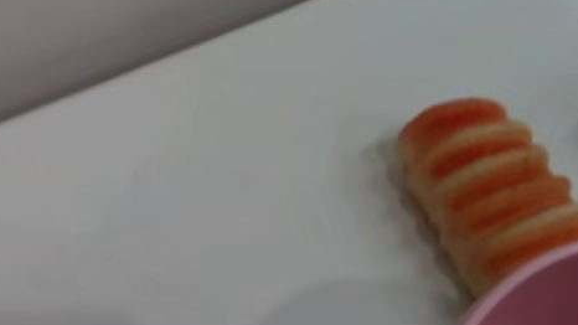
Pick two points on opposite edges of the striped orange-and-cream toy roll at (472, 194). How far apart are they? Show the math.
Actual span ≈ 5.6 cm
Edges: (428, 220), (545, 153)
Span in the image = √((545 - 428)² + (220 - 153)²) = 135 px
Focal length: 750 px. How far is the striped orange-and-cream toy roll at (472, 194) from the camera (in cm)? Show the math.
Depth = focal length · actual span / span in the image = 750 · 5.6 / 135 = 31.1 cm
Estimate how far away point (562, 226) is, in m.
0.295
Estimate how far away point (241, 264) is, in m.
0.305
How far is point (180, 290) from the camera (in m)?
0.294
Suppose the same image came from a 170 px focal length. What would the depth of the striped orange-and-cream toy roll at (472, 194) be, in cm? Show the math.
Depth = focal length · actual span / span in the image = 170 · 5.6 / 135 = 7.1 cm
